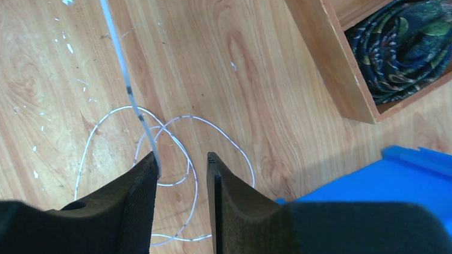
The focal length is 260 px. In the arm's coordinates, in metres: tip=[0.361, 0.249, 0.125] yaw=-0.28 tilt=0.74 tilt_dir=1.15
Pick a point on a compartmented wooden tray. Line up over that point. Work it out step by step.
Compartmented wooden tray: pixel (323, 19)
Going straight down, the gripper lands at: (174, 129)
Gap right in the picture: about 0.120 m
Gap up in the picture: about 0.097 m
Picture right, in the arm's axes = (cos(yaw), sin(yaw)) = (cos(-0.28), sin(-0.28)) = (0.961, -0.276)
Picture up, in the arm's axes = (-sin(yaw), cos(yaw)) = (0.276, 0.961)
Move = gap right * picture right + gap up * picture up = 0.120 * (0.961, -0.276) + 0.097 * (0.276, 0.961) = (0.142, 0.060) m
New position = tip + move = (0.361, 0.249) + (0.142, 0.060) = (0.503, 0.309) m
Length of the move = sqrt(0.142^2 + 0.060^2) = 0.154 m
Lined up already (within 0.02 m)? 0.154 >= 0.02, so no
